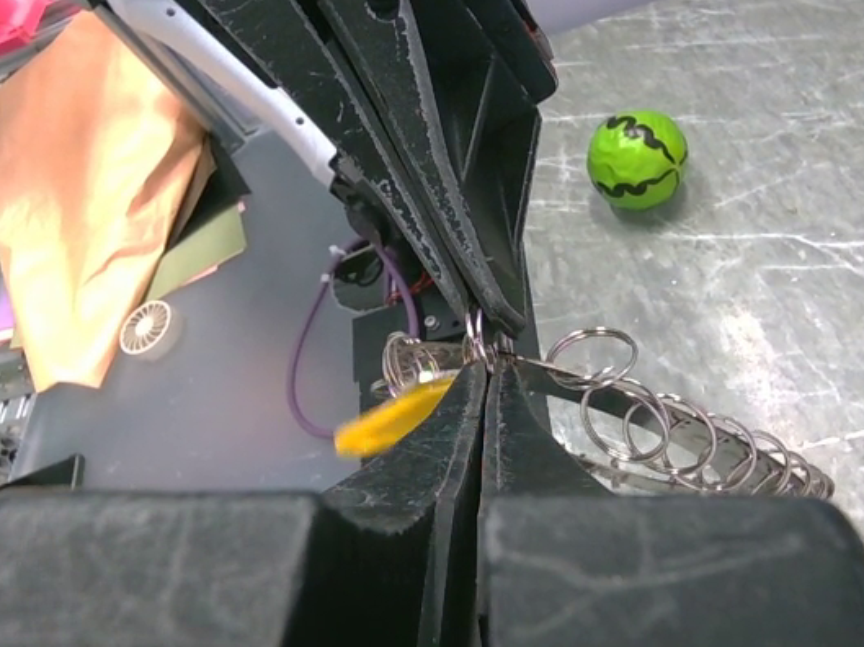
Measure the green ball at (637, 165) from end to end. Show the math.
Actual size: about 7.8 cm
Edges: (637, 111), (637, 209)
Size in the image = 209 - 111 = 98 px
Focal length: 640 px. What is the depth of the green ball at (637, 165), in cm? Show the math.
Depth = focal length * actual size / size in the image = 640 * 7.8 / 98 = 50.9 cm
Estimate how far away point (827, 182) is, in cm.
52.2
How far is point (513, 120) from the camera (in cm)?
19.3
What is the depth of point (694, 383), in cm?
47.1
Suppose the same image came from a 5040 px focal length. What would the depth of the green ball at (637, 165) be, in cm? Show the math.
Depth = focal length * actual size / size in the image = 5040 * 7.8 / 98 = 401.1 cm
